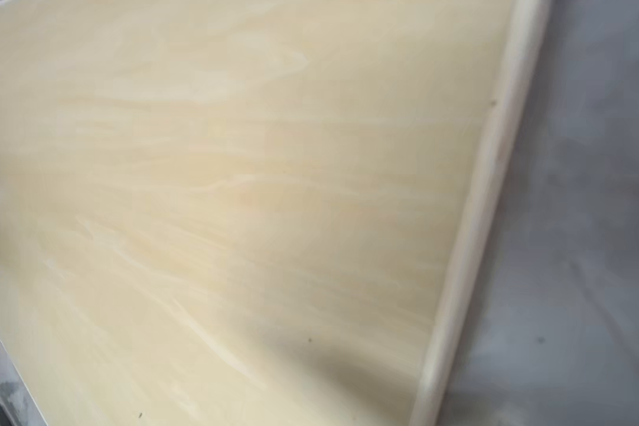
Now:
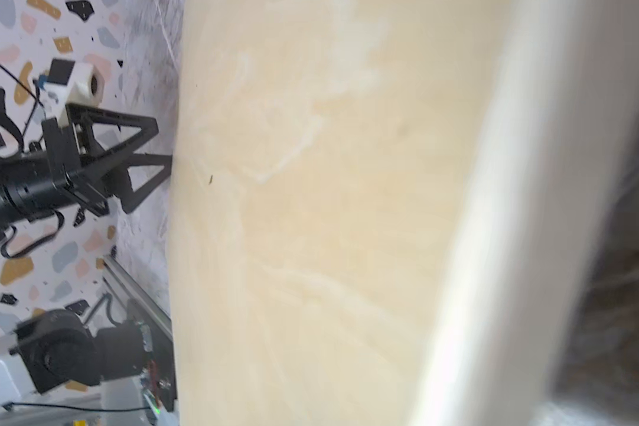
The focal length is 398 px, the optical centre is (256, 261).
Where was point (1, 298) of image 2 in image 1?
out of view
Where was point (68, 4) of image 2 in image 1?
out of view
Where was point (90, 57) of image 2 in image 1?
out of view
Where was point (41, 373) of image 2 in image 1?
out of view
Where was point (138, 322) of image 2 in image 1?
out of view
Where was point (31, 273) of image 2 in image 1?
out of view
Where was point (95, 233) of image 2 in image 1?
out of view
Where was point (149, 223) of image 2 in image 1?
out of view
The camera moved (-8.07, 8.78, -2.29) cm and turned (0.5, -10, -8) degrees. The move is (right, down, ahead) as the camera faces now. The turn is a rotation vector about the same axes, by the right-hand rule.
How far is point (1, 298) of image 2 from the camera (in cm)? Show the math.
In image 1: out of view, so can't triangulate
Depth by eye ≈ 70.9 cm
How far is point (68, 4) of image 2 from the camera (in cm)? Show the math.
In image 1: out of view, so can't triangulate
Depth by eye ≈ 66.5 cm
